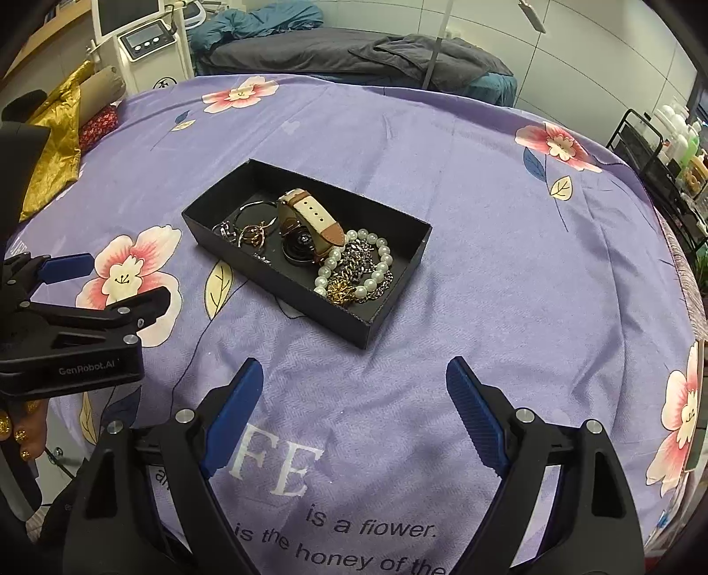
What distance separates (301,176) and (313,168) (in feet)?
0.264

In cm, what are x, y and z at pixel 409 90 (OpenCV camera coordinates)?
(9.9, -34.4, 38.3)

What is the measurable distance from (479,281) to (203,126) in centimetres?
48.0

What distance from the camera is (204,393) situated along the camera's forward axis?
164mm

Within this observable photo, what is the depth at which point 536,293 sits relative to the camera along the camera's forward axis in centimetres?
20.2

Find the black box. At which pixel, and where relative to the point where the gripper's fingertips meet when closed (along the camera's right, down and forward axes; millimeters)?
[282, 283], offset (-48, -38, 49)

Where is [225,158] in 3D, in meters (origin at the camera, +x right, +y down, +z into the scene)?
(-0.172, -0.172, 0.310)

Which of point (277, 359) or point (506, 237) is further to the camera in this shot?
point (506, 237)

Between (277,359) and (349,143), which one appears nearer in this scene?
(277,359)

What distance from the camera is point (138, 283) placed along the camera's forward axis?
0.205 meters

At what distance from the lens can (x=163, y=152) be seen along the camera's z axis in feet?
1.061

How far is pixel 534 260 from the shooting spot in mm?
221

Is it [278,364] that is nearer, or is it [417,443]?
[417,443]

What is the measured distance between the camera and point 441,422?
152 mm

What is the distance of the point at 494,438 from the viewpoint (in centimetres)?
6.7

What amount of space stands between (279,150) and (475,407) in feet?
1.157

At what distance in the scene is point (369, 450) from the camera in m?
0.145
